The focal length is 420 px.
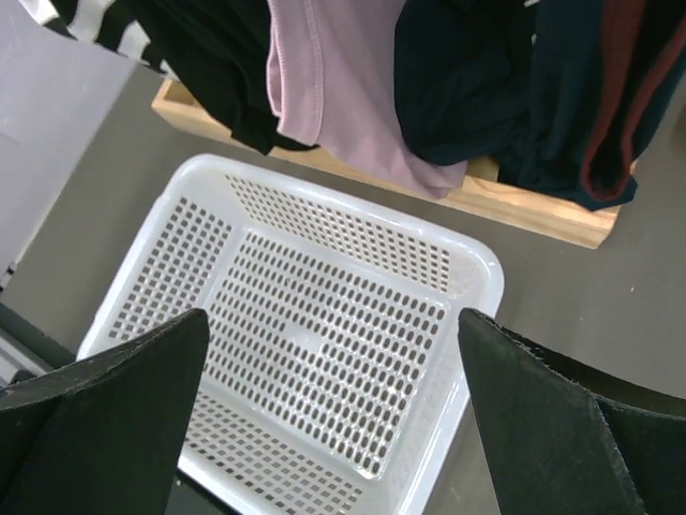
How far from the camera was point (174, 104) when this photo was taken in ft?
1.823

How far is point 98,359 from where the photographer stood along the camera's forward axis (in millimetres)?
96

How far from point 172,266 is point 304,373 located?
0.609 ft

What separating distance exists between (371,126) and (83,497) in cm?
24.3

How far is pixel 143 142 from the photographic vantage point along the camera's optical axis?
62.7 cm

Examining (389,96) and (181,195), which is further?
(181,195)

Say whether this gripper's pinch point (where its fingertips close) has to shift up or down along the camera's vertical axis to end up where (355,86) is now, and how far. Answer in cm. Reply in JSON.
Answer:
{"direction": "up", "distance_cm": 12.2}

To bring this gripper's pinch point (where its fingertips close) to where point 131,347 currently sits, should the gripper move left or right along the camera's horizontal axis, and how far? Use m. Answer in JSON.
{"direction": "left", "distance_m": 0.049}

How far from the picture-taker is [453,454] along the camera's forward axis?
385 mm

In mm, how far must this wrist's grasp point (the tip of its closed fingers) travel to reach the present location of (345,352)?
294

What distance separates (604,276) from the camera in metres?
0.389

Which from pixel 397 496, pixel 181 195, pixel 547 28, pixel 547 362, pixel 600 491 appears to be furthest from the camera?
pixel 181 195

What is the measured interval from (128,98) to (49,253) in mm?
271

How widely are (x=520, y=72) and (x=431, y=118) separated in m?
0.088

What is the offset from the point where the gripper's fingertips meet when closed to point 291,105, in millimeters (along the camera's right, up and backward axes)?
(-24, 102, -73)

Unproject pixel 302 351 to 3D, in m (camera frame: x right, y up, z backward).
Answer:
(-0.043, -0.096, -0.448)

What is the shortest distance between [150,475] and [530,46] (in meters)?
0.387

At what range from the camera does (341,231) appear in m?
0.417

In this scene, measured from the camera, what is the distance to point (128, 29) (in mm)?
325

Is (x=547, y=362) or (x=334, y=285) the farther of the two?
(x=334, y=285)

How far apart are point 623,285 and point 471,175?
0.174m

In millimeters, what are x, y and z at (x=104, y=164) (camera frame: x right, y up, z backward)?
(-365, 148, -638)

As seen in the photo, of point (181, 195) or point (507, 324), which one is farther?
point (181, 195)

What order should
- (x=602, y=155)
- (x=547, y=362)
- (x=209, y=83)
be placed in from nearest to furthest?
(x=547, y=362), (x=602, y=155), (x=209, y=83)

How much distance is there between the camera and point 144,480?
0.328ft

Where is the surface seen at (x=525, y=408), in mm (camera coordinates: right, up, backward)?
(43, -34, -97)

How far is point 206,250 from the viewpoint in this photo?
1.593 ft
